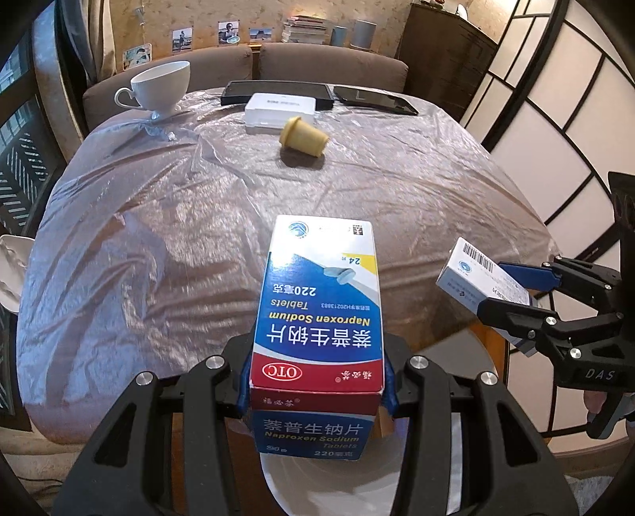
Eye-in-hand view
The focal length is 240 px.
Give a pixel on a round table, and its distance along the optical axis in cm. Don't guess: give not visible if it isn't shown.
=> (159, 238), 15.4 cm
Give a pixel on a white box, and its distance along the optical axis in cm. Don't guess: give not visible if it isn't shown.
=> (280, 111), 22.8 cm
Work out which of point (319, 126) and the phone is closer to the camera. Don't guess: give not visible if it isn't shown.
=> point (319, 126)
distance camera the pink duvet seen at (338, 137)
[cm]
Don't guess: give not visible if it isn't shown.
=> not visible
